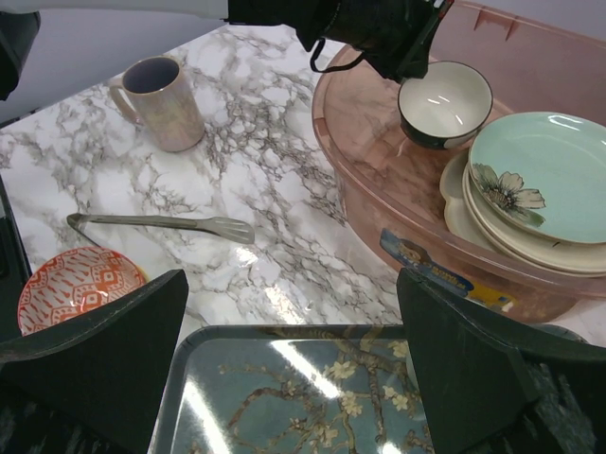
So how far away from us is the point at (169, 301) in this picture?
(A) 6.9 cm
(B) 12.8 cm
(B)
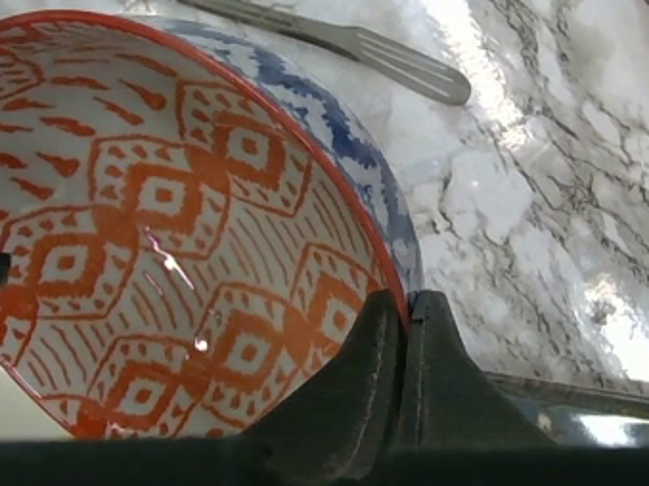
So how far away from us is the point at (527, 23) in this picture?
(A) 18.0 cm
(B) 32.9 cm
(B)
